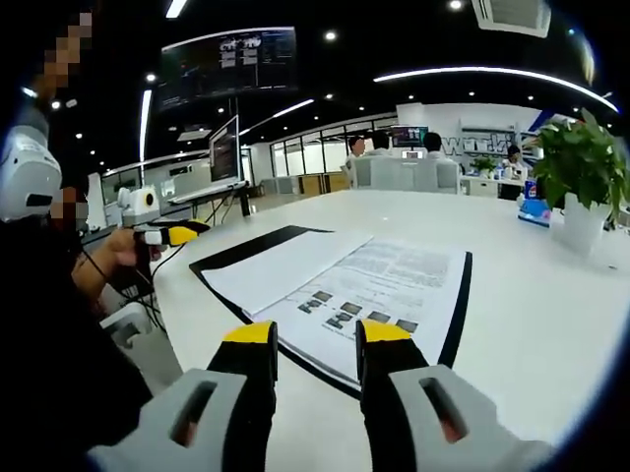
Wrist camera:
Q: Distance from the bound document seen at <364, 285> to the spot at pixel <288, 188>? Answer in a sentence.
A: My estimate is 5.72 m.
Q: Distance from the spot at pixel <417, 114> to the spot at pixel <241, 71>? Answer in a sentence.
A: My estimate is 4.99 m.
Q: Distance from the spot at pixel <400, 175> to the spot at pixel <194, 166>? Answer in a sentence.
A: My estimate is 5.80 m.
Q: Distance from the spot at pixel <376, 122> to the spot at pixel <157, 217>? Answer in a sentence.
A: My estimate is 5.87 m.
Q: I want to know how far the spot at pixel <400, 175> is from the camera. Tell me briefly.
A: 1.25 m or so.
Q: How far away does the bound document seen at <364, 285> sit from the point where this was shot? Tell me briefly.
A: About 0.25 m.
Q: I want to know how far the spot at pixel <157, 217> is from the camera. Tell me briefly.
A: 0.32 m or so.
